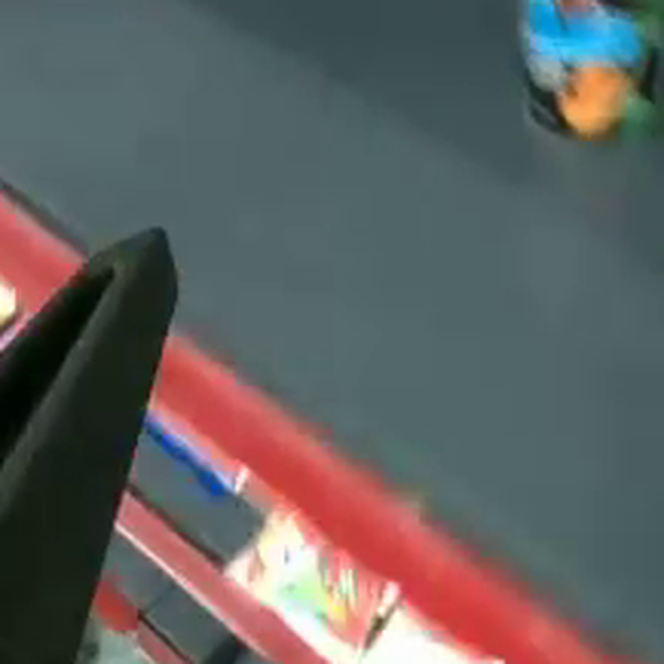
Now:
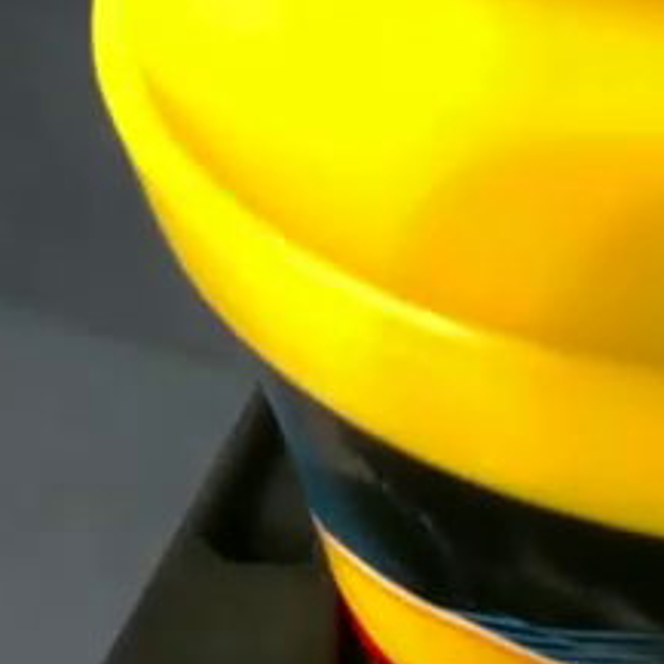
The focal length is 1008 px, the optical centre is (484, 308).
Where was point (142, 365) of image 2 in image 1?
[341, 101]
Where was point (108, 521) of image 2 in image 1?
[288, 173]
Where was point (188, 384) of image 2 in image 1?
[364, 117]
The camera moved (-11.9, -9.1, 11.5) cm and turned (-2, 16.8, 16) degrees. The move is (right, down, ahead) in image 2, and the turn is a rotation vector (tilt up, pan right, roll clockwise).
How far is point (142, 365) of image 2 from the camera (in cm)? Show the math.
Same point in image 1: (341, 101)
Lens distortion: small
Corrected for the turn = (341, 101) rotated by (2, -16.8, -16) degrees = (-47, 139)
Disparity in y = 139 - 365 = -226 px
Pixels from centre = 139 - 308 = -169 px
Depth = (focal length * move down - pixels from centre * move ahead) / disparity = (1008 * (-9.1) - (-169) * 11.5) / (-226) = (-9172.8 - (-1943.5)) / (-226) = -7229.3 / (-226) = 32.0 cm
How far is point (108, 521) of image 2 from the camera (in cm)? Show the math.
Same point in image 1: (288, 173)
Lens distortion: small
Corrected for the turn = (288, 173) rotated by (2, -16.8, -16) degrees = (-86, 231)
Disparity in y = 231 - 521 = -290 px
Pixels from centre = 231 - 308 = -77 px
Depth = (focal length * move down - pixels from centre * move ahead) / disparity = (1008 * (-9.1) - (-77) * 11.5) / (-290) = (-9172.8 - (-885.5)) / (-290) = -8287.3 / (-290) = 28.6 cm
